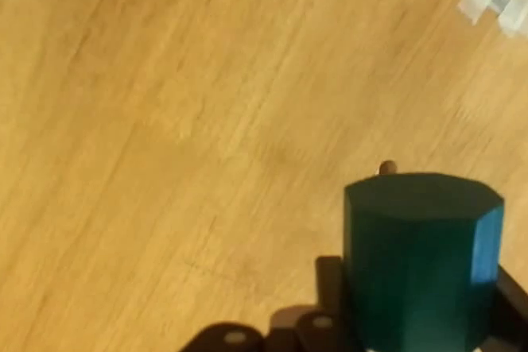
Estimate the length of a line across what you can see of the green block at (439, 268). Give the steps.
Actual size ≈ 3.7 cm
Edges: (344, 265), (498, 270)
Size in pixels = √((498 − 344)² + (270 − 265)²) = 154 px
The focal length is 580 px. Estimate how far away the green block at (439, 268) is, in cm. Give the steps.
Depth = focal length × actual size ÷ size in pixels = 580 × 3.7 ÷ 154 = 13.9 cm
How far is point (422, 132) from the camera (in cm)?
27.4
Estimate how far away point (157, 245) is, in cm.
25.6
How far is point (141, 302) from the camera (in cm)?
26.5
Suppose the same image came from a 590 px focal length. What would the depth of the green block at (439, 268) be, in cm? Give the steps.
Depth = focal length × actual size ÷ size in pixels = 590 × 3.7 ÷ 154 = 14.2 cm
